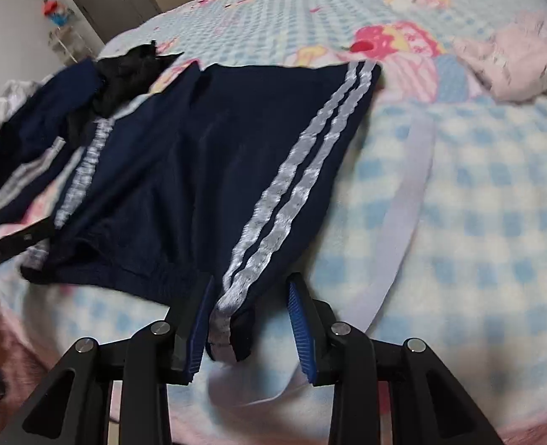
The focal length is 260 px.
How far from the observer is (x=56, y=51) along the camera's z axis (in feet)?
4.542

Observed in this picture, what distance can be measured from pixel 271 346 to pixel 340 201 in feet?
0.261

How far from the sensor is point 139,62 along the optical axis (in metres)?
0.397

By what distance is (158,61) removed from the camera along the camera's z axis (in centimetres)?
40.7

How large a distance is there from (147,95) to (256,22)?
275mm

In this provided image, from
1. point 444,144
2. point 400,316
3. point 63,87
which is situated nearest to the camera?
point 400,316

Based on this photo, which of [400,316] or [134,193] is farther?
[134,193]

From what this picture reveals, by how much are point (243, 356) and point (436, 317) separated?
0.293 feet

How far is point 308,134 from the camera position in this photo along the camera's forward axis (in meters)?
0.162

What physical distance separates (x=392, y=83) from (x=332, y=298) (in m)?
0.185

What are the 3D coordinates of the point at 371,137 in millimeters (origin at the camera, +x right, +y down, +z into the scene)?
(63, -53, 149)

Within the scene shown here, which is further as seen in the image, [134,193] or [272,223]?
[134,193]

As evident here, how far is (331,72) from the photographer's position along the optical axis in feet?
0.667

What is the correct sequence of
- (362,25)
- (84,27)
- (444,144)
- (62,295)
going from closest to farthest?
(444,144) < (62,295) < (362,25) < (84,27)

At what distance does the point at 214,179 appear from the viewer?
0.172 meters

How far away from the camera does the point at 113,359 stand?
0.061 metres

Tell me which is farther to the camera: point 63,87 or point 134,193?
point 63,87

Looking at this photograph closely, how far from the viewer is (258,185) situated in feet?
0.506

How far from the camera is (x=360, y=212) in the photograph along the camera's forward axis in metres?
0.125

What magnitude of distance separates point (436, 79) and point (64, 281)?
0.381 meters

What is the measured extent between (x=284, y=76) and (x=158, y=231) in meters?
0.180

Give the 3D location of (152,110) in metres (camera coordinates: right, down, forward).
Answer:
(-0.143, -0.136, 0.265)

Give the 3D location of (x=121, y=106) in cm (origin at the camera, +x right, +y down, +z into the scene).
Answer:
(-26.6, -20.6, 36.4)
